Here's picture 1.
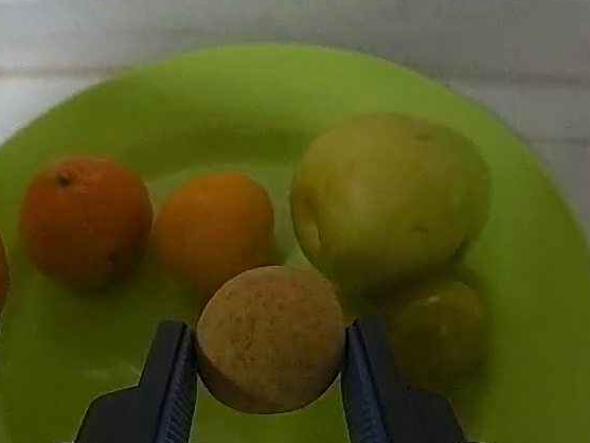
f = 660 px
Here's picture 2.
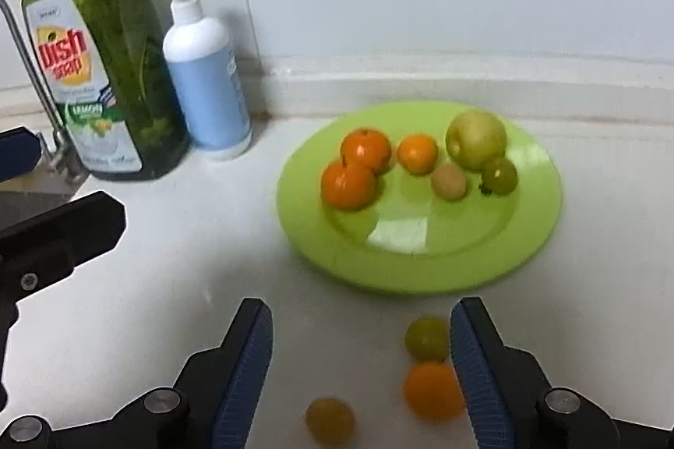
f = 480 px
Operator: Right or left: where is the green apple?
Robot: Right
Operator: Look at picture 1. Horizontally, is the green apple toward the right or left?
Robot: Right
